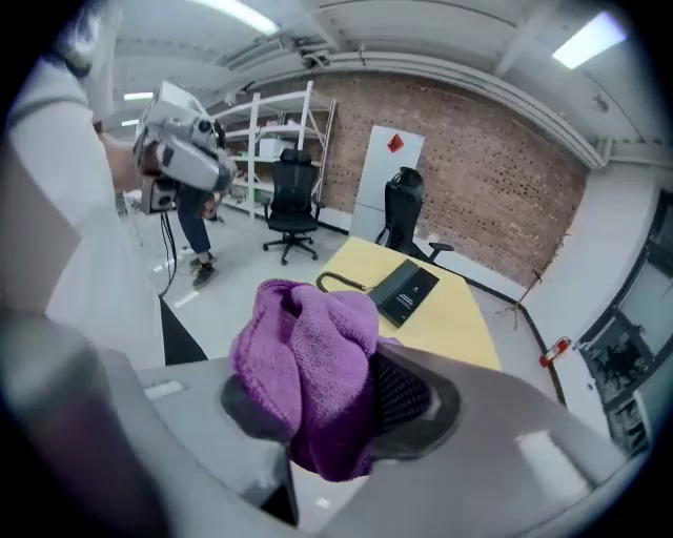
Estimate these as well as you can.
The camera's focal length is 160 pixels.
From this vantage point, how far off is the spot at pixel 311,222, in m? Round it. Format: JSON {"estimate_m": 1.60}
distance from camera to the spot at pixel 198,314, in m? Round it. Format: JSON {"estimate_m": 0.95}
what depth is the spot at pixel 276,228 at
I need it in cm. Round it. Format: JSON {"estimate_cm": 140}
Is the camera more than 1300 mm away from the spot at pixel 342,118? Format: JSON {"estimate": true}
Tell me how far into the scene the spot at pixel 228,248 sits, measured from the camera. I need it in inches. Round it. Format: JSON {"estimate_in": 65}
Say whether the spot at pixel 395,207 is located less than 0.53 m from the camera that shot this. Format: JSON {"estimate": false}
